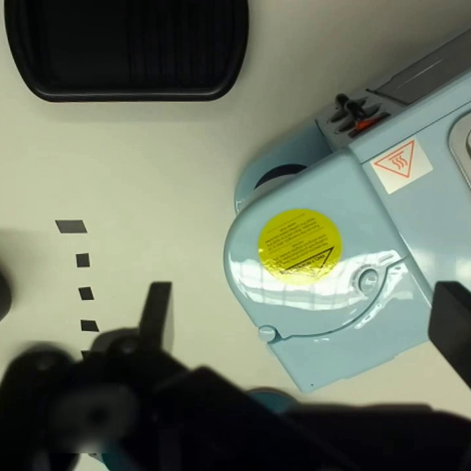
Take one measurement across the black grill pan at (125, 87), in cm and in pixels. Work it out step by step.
Physical size: about 25.9 cm
Edge pixels: (11, 51), (245, 51)
Size in the image = 245 - 11 = 234 px
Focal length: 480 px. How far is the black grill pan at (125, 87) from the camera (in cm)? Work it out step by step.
Distance from the camera = focal length * physical size / size in the image = 480 * 25.9 / 234 = 53.1 cm
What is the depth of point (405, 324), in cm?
38.6
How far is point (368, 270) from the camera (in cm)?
37.3
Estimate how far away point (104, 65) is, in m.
0.539
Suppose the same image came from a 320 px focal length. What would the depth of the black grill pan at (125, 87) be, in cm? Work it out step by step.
Distance from the camera = focal length * physical size / size in the image = 320 * 25.9 / 234 = 35.4 cm
